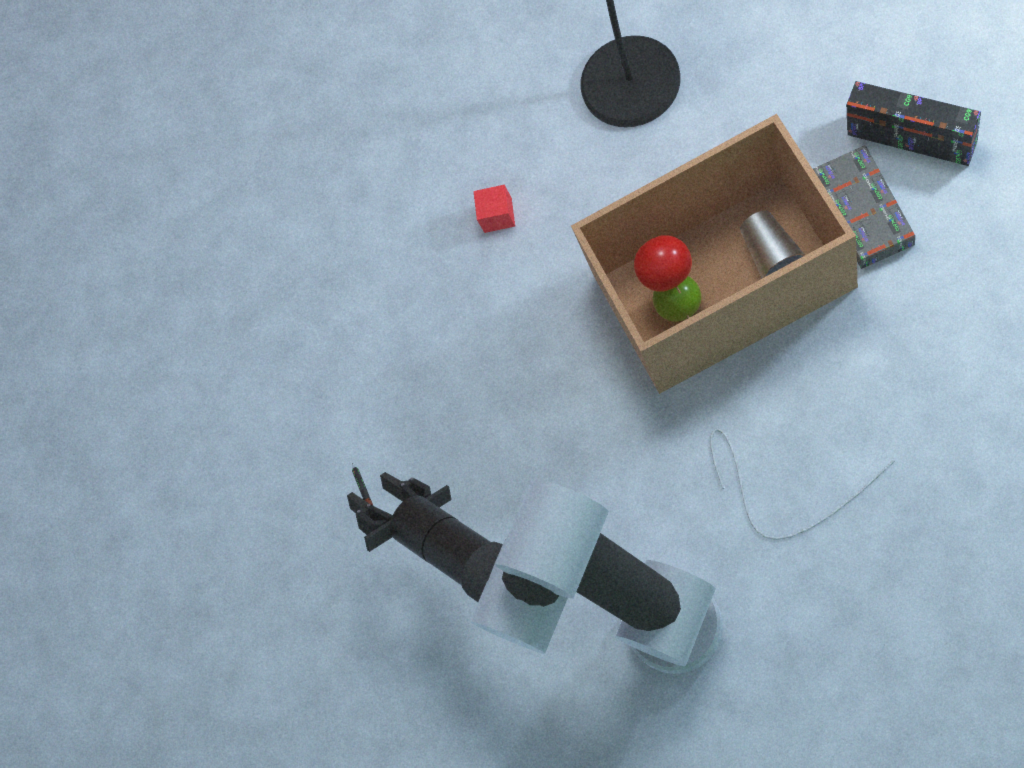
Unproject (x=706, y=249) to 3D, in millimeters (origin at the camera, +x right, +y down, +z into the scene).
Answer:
(268, -185, 2097)

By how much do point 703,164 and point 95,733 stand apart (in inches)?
44.06

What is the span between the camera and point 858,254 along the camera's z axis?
6.609ft

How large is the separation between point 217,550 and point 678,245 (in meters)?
0.763

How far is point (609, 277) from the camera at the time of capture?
2.117 m

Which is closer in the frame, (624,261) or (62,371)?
(624,261)

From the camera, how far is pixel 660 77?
2181 millimetres

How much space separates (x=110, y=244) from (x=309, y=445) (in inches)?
18.87

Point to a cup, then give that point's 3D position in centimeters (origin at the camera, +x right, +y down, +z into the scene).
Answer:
[769, 243], at (34.0, -18.6, 201.3)

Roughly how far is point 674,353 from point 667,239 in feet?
0.495

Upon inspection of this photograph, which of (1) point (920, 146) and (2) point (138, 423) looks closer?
(1) point (920, 146)

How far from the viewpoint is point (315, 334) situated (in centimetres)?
219.5

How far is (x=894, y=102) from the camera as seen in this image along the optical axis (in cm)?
201.2

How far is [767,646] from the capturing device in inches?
75.26

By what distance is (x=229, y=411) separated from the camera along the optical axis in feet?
7.175

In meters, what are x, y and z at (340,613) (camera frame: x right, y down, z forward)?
(-0.231, 0.309, 2.052)

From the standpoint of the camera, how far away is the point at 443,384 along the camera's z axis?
6.972 ft
